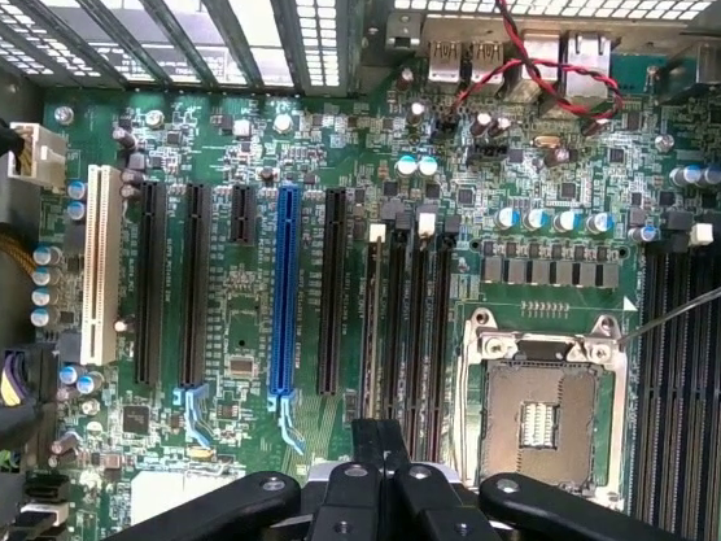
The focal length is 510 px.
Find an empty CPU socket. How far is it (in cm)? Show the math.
Location: (546, 414)
Opposite edges: (484, 420), (593, 427)
Apparent span = √((593 - 484)² + (427 - 420)²) = 109 px
Physical span ≈ 4.9 cm
Depth = focal length · physical span / apparent span = 510 · 4.9 / 109 = 22.9 cm
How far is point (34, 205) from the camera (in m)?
0.23
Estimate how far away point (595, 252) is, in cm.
22.7
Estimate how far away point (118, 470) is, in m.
0.23
